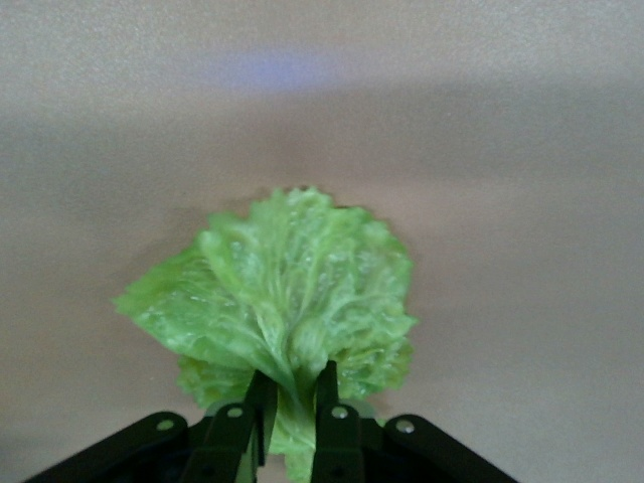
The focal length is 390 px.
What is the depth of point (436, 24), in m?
0.118
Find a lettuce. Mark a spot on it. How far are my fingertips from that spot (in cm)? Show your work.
Where the fingertips would meet: at (298, 385), depth ≈ 16.4 cm
Lettuce: at (280, 291), depth ≈ 13.0 cm
Forward = object depth − fingertip depth = 13.0 − 16.4 = -3.4 cm
Right of the fingertips ≈ -0.4 cm
Down from the fingertips ≈ -4.4 cm
Total distance = √(forward² + right² + down²) = √((-3.4)² + (-0.4)² + (-4.4)²) = 5.6 cm
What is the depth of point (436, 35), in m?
0.119
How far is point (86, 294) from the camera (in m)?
0.148
